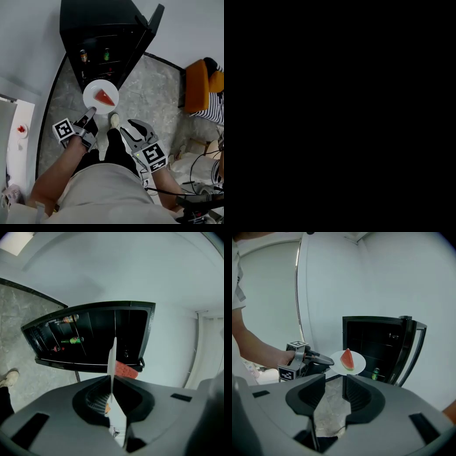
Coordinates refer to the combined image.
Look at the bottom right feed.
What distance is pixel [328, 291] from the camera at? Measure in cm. About 65.1 cm from the camera.
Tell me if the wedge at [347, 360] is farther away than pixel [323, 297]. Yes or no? no
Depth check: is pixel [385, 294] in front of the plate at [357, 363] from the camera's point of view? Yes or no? no
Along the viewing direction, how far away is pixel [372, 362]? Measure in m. The camera is 0.685 m from pixel [372, 362].
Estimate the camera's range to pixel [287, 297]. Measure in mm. About 533 mm.
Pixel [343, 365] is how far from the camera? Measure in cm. Pixel [343, 365] sits about 23.9 cm away.
